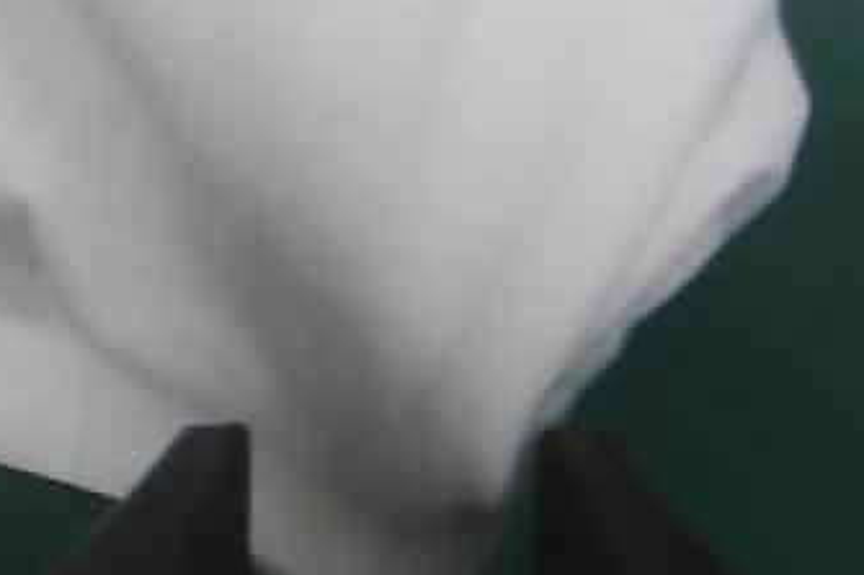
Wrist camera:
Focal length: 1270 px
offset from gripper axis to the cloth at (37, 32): 0.043 meters to the left and 0.035 meters up
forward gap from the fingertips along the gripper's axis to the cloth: 0.050 meters
